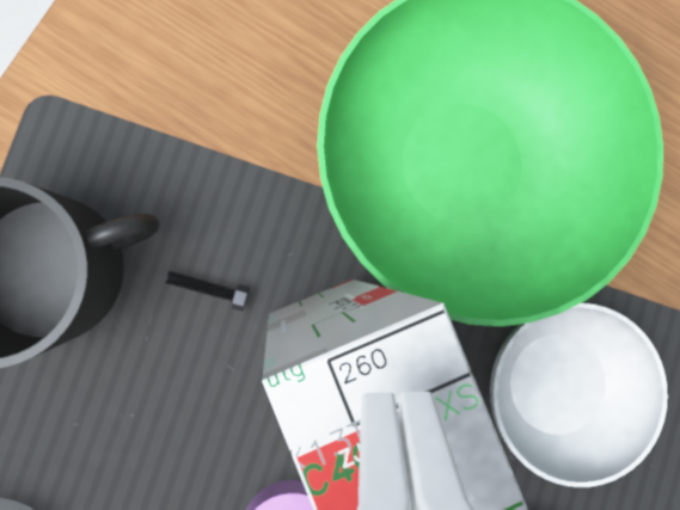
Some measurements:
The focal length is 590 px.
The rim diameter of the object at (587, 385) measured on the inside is 9.3 centimeters.
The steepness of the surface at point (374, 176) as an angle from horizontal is 31°.
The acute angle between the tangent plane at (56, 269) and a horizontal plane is 0°.
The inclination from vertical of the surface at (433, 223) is 82°.
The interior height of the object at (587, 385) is 2.6 centimeters.
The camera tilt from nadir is 6°.
